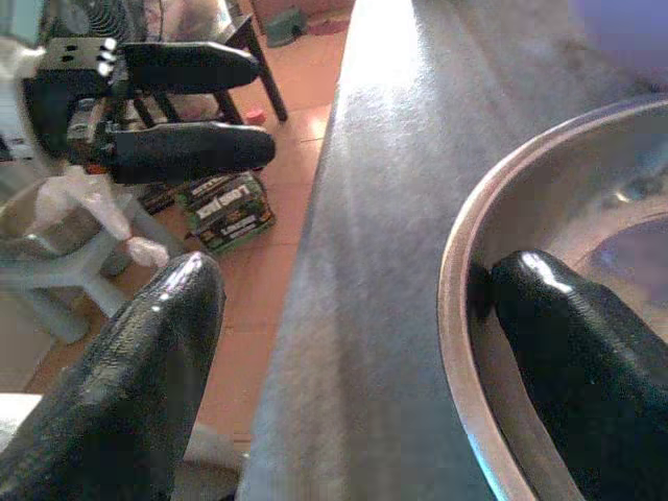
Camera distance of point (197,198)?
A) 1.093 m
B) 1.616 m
A)
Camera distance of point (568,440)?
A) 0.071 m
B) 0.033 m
A)
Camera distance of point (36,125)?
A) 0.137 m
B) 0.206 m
B)
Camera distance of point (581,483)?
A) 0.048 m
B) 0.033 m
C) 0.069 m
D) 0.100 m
C)
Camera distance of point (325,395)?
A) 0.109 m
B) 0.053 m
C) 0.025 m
A)
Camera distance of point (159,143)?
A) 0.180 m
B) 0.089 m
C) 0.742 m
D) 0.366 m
A)
